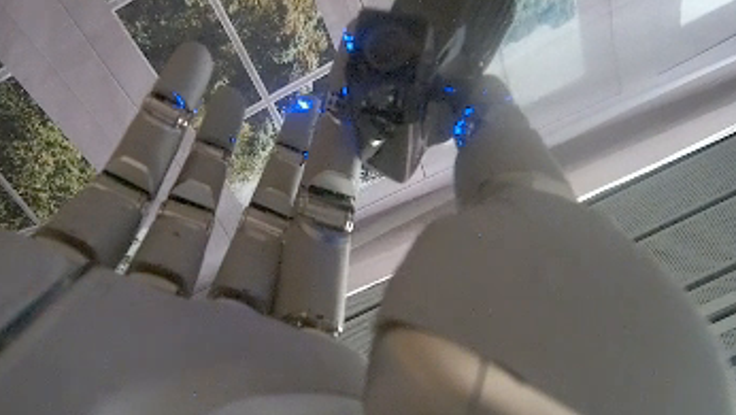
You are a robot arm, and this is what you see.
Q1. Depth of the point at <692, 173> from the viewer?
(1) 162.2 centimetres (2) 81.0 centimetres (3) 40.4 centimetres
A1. 1

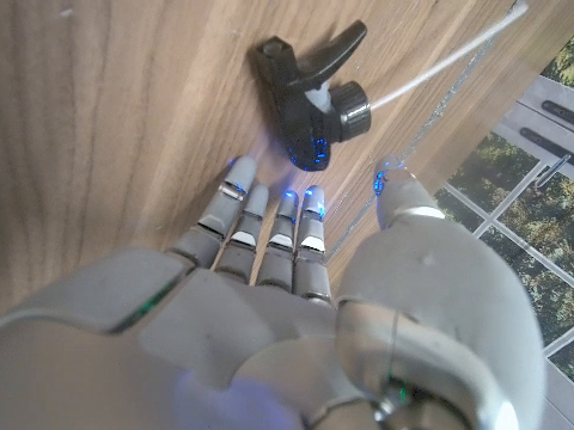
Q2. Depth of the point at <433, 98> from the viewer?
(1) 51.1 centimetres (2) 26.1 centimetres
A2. 2

